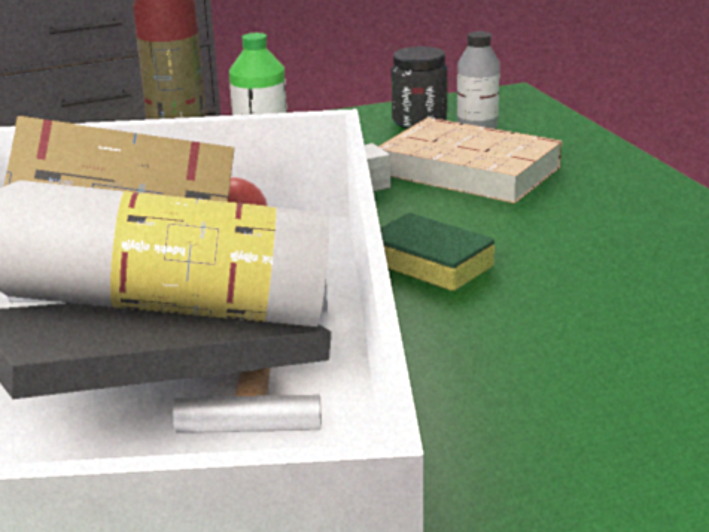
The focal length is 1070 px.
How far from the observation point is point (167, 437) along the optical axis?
0.809 meters

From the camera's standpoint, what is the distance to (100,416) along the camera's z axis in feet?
2.743

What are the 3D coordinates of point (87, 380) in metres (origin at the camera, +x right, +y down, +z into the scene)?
(-0.181, 0.078, 0.720)

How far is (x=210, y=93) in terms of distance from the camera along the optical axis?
8.255 ft

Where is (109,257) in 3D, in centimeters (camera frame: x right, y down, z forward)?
(-17.6, -0.6, 76.2)

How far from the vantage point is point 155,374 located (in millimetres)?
747

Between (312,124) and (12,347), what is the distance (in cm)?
48.3

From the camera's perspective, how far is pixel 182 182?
36.23 inches

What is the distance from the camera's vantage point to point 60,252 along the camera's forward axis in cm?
75.8

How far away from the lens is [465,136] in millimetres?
1294

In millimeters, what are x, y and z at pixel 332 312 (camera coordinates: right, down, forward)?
(-20, 42, 976)

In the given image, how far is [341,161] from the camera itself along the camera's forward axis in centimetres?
113.7

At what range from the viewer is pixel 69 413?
0.841m
